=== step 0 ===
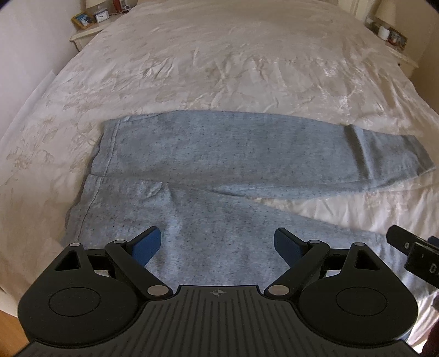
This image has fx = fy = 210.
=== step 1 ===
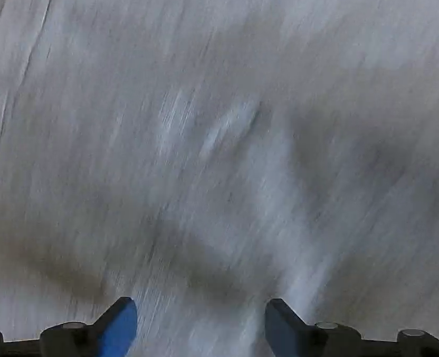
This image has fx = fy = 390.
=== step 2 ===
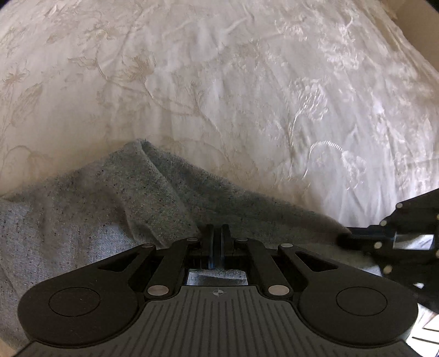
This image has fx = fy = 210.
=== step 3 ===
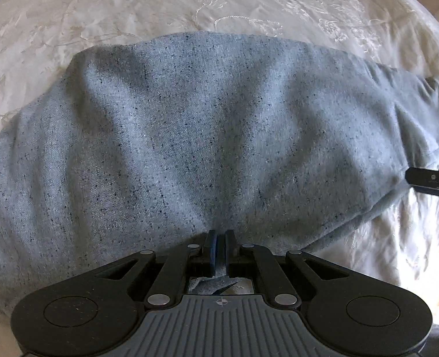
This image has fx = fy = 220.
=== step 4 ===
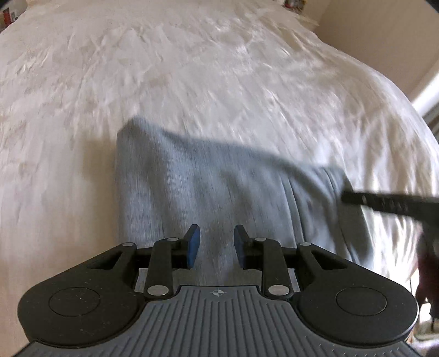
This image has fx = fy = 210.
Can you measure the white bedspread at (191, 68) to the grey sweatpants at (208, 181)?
Roughly 23.2 centimetres.

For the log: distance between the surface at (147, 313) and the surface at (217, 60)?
Around 42.5 centimetres, point to point.

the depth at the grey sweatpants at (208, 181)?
22.5 centimetres or so.

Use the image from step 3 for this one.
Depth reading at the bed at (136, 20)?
Roughly 18.9 centimetres.

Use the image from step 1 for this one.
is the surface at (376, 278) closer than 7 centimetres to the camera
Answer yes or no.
No

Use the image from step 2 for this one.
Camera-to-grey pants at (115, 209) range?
Roughly 13.1 centimetres from the viewpoint.

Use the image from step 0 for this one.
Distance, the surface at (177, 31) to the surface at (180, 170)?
Just about 65.4 centimetres.

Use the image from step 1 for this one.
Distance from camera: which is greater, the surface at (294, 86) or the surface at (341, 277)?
The surface at (294, 86) is further away.

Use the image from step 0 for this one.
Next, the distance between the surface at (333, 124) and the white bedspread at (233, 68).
Best guess: 30.2 centimetres.

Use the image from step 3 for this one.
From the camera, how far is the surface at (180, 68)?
The depth is 16.4 centimetres.

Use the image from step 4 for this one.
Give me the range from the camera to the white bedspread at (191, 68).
I'd say 32.6 centimetres.

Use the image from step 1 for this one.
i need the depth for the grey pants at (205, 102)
The camera is 17.6 centimetres from the grey pants at (205, 102).

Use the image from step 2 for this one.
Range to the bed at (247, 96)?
Close to 17.7 centimetres.

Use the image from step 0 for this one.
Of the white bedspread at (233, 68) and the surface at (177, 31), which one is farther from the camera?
It's the surface at (177, 31).

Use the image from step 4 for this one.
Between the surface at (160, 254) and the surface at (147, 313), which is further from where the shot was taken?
The surface at (160, 254), I'd say.

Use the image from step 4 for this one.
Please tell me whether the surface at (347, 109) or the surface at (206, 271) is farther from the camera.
The surface at (347, 109), it's more distant.

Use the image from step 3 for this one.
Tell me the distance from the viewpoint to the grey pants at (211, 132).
It's 15.3 centimetres away.

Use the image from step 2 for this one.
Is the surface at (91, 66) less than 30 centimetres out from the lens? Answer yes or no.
Yes

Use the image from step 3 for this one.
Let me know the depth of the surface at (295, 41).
Close to 19.3 centimetres.

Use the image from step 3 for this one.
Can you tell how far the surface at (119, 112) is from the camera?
I'd estimate 14.5 centimetres.

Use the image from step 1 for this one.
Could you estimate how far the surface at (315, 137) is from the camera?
That's 16.8 centimetres.

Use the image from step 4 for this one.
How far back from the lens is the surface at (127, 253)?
Somewhere near 8.3 centimetres.

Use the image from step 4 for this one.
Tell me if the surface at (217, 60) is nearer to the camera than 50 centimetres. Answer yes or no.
Yes

